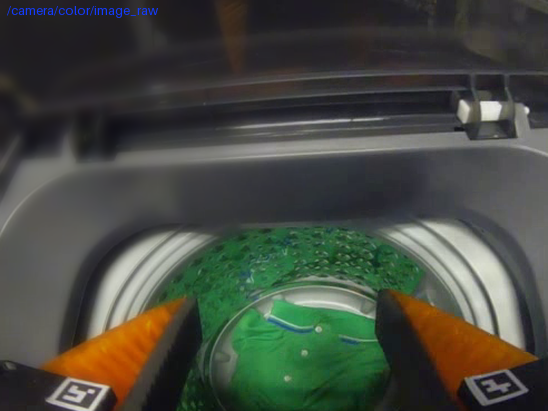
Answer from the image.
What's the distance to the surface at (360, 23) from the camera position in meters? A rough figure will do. 0.17
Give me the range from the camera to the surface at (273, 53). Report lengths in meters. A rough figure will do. 0.19
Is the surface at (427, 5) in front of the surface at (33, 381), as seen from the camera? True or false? False
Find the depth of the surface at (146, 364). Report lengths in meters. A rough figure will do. 0.10
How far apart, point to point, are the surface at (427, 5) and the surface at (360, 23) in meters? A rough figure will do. 0.04
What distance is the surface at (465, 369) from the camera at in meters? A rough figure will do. 0.09
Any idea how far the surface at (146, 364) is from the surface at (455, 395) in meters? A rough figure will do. 0.09
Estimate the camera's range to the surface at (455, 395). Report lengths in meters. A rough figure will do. 0.08
